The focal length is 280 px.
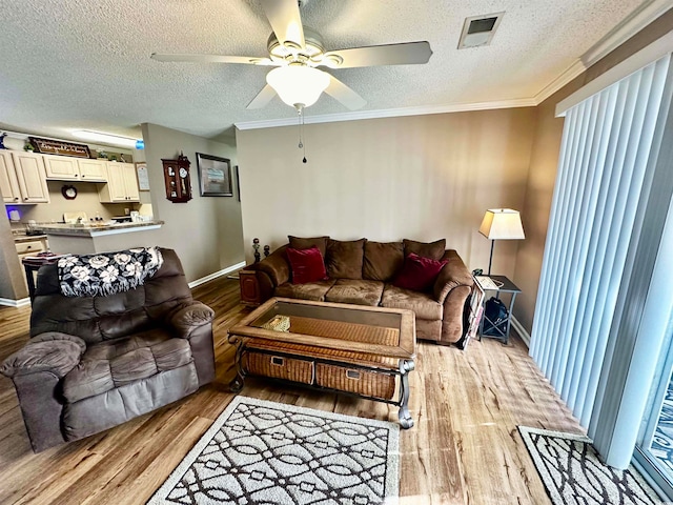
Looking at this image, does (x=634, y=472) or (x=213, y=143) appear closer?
(x=634, y=472)

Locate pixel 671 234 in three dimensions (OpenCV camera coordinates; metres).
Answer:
(1.55, -0.09, 1.29)

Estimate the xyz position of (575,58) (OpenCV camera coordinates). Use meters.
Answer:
(1.78, -1.44, 2.06)

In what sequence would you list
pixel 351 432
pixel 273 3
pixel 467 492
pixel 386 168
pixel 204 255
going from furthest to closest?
pixel 204 255
pixel 386 168
pixel 351 432
pixel 467 492
pixel 273 3

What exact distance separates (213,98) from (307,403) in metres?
2.96

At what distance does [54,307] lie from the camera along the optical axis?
6.56ft

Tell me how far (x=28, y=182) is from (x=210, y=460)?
204 inches

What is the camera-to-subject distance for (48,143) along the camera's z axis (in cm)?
444

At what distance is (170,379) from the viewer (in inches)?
74.8

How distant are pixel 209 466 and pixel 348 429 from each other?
812mm

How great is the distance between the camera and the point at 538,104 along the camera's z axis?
2.91 metres

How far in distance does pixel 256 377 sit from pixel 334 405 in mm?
716

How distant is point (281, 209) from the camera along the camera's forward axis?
404cm

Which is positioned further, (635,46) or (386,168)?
(386,168)

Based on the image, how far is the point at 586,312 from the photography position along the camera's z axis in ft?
6.02

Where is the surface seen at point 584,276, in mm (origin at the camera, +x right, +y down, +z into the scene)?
(1669, 159, 1874)

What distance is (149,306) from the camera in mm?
2283

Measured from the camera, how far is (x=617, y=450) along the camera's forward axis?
59.1 inches

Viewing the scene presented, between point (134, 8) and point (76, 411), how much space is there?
2.24 m

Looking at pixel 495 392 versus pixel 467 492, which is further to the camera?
pixel 495 392

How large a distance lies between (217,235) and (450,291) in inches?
166

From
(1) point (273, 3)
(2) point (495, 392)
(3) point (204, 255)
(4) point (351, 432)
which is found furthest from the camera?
(3) point (204, 255)

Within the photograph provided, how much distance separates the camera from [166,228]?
4078 mm
